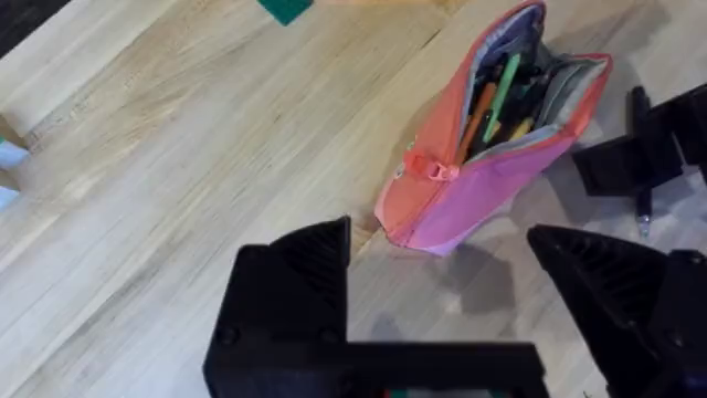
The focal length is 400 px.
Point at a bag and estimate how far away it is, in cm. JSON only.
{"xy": [445, 191], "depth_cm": 28.9}
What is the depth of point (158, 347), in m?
0.35
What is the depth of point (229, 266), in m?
0.36
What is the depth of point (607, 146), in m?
0.32
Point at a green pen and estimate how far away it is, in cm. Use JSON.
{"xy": [512, 66], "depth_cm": 36.3}
